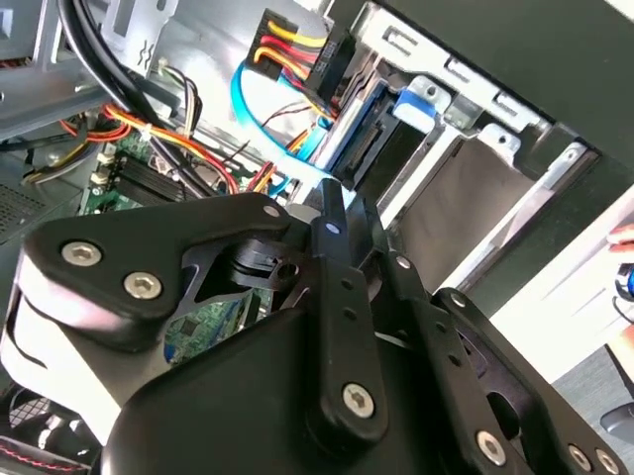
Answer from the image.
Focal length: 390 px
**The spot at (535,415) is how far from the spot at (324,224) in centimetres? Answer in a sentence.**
From the spot at (324,224) to the spot at (535,415) it is 7.1 cm.

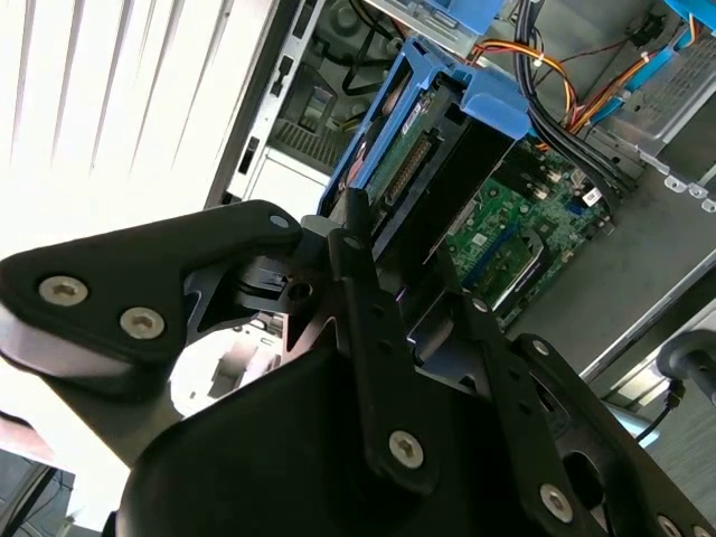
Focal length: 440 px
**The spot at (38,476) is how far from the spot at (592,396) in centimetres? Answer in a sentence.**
From the spot at (592,396) to the spot at (38,476) it is 151.0 cm.

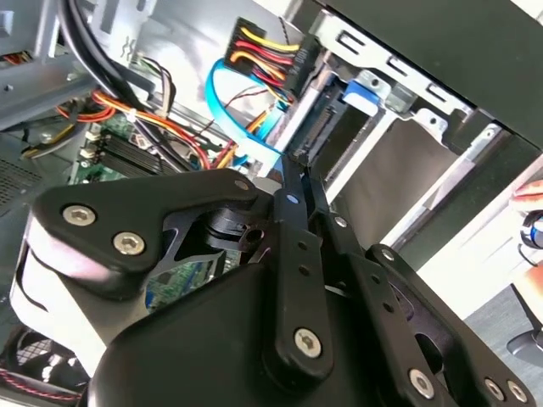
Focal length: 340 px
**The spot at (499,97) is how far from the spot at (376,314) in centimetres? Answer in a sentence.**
From the spot at (376,314) to the spot at (499,97) it is 11.9 cm.

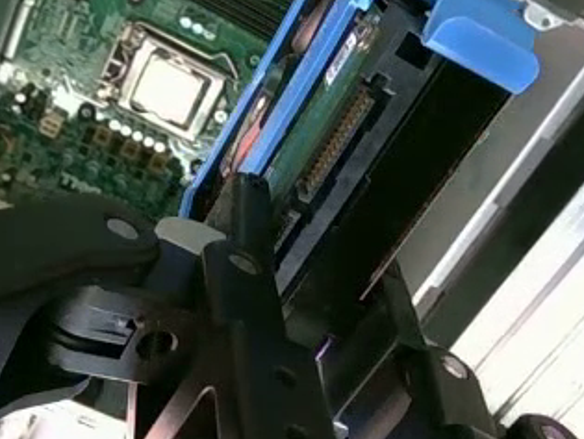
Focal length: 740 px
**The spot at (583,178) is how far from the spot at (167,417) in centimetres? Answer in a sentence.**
From the spot at (167,417) to the spot at (583,178) it is 23.7 cm.

